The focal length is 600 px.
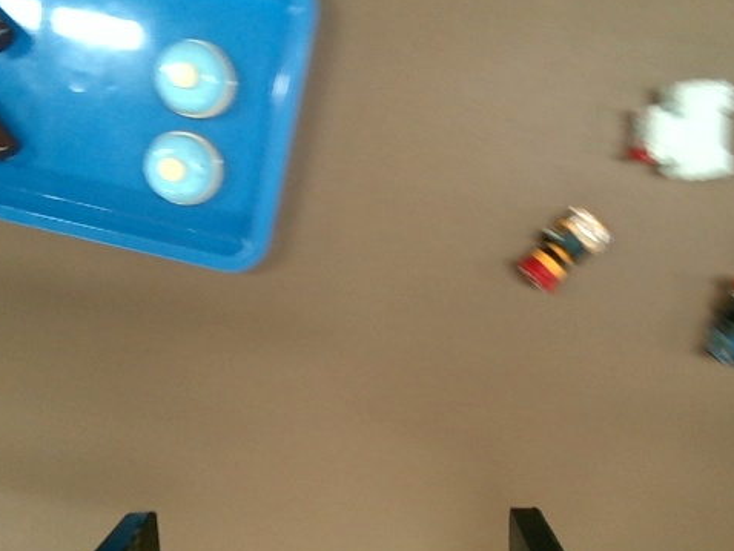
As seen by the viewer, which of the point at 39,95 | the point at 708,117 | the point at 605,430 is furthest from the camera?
the point at 605,430

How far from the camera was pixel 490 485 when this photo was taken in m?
0.62

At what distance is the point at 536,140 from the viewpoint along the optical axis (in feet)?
1.79

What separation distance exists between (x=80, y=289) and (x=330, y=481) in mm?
320

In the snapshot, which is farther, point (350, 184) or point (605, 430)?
point (605, 430)

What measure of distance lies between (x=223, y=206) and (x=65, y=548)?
43.1cm

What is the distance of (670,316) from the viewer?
1.892 feet

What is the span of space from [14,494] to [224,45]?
0.52 m

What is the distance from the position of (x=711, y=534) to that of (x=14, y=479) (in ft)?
2.50

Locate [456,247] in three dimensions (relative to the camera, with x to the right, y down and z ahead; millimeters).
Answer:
(86, -26, 568)

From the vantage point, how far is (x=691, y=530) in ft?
2.06

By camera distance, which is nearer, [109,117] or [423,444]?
[109,117]

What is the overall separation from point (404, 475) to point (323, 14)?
0.46 m

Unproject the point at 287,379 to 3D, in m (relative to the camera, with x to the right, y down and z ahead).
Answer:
(-0.080, 0.106, 0.600)

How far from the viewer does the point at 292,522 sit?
25.00 inches

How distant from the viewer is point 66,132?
551 millimetres

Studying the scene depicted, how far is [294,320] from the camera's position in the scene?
0.59m

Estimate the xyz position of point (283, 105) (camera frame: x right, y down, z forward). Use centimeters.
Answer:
(-7.1, -14.5, 51.4)

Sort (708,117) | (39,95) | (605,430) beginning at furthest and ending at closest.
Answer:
(605,430) > (39,95) > (708,117)

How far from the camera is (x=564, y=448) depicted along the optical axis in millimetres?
610

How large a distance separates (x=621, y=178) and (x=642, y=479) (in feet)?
1.04

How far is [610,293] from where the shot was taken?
573 millimetres
